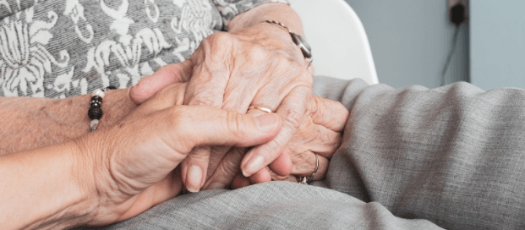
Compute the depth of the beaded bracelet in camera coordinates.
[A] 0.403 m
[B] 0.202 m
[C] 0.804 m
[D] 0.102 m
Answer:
[A] 0.403 m
